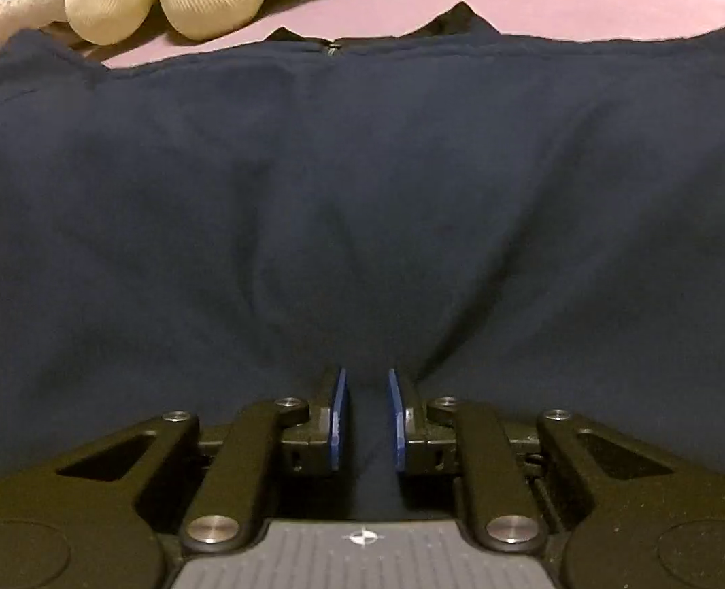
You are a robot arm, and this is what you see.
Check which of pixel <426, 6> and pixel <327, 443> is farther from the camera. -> Pixel <426, 6>
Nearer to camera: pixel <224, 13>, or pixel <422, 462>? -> Pixel <422, 462>
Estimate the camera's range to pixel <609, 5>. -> ~37.7 cm
